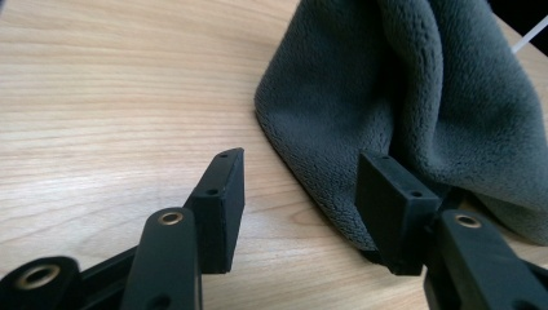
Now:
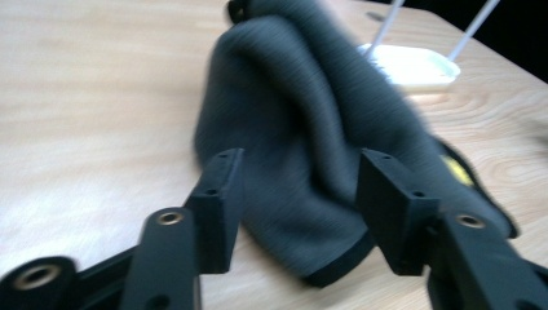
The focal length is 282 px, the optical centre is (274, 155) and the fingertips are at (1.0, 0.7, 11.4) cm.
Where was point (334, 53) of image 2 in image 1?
[459, 2]
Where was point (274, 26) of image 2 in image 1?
out of view
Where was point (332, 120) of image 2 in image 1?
[436, 83]
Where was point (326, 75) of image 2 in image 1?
[441, 29]
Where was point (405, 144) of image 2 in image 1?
[511, 122]
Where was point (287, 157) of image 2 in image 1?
[372, 117]
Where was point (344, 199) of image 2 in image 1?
[427, 174]
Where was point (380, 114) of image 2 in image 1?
[492, 83]
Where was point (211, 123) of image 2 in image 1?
[283, 72]
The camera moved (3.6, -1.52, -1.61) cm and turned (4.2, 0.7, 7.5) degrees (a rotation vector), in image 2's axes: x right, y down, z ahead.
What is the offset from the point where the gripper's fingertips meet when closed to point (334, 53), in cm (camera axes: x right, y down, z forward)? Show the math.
Same point in image 1: (459, 2)
Lens distortion: small
Without the rotation = (459, 2) rotated by (-4.2, -0.7, -7.5) degrees = (428, 8)
Shift in x = 428 - 334 = 94 px
Pixels from centre = 428 - 274 = 154 px
Depth = (focal length · move right - pixels from centre · move ahead) / shift = (282 · 3.6 - 154 · (-1.61)) / 94 = (1015.2 - (-247.94)) / 94 = 1263.14 / 94 = 13.4 cm
Right of the camera = (x - centre x) · depth / focal length = (334 - 274) · 13.4 / 282 = 2.9 cm
Down from the camera = (y - centre y) · depth / focal length = (53 - 155) · 13.4 / 282 = -4.8 cm
From the fingertips = (right, down, depth) - fingertips = (2.9, -4.8, 13.4) - (1.0, 0.7, 11.4) = (1.9, -5.5, 2.0) cm
Between the fingers? no
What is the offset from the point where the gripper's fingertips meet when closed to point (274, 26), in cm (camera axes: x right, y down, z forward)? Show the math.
Same point in image 1: out of view, so can't triangulate
Depth by eye ≈ 13.7 cm
Right of the camera = (x - centre x) · depth / focal length = (274 - 274) · 13.7 / 282 = 0.0 cm
Down from the camera = (y - centre y) · depth / focal length = (26 - 155) · 13.7 / 282 = -6.3 cm
From the fingertips = (right, down, depth) - fingertips = (0.0, -6.3, 13.7) - (1.0, 0.7, 11.4) = (-1.0, -7.0, 2.3) cm
Between the fingers? no
